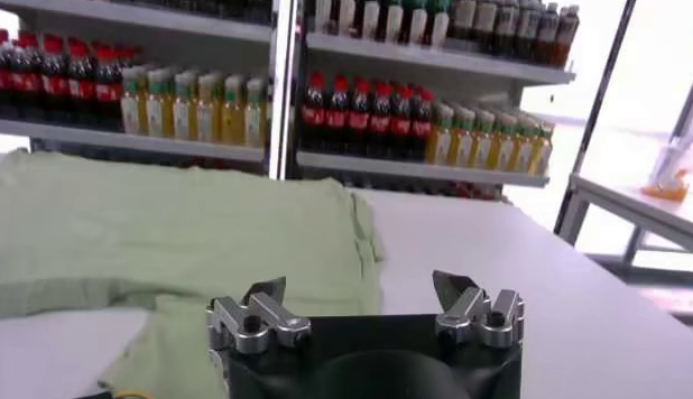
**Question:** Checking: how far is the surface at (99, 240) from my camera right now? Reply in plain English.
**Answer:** The surface at (99, 240) is at a depth of 42.5 centimetres.

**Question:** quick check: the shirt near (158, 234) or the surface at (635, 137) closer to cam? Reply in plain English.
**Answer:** In the depth comparison of the shirt near (158, 234) and the surface at (635, 137), the closer one is the shirt near (158, 234).

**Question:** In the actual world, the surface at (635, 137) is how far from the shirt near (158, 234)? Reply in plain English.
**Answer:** The straight-line distance between the surface at (635, 137) and the shirt near (158, 234) is 228.2 centimetres.

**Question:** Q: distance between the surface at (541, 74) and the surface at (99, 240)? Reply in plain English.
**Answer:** In the real scene, the surface at (541, 74) and the surface at (99, 240) are separated by 129.1 centimetres, point to point.

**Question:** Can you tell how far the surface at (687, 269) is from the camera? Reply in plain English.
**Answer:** The camera is separated from the surface at (687, 269) by 243.8 centimetres.

